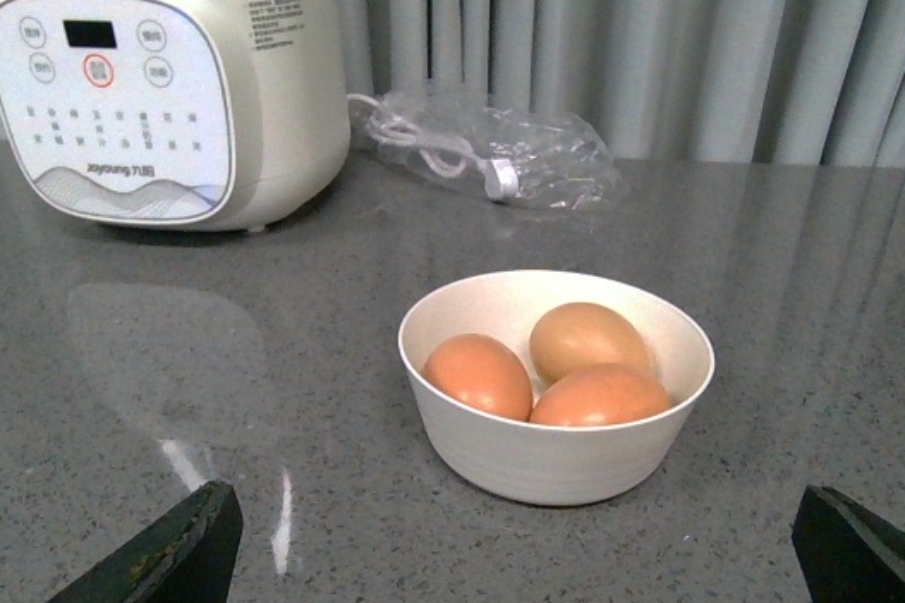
What move in the gripper's own frame would carry the fingertips to the appliance at 165,85? About 17.4 cm left, 0.6 cm up and 34.2 cm forward.
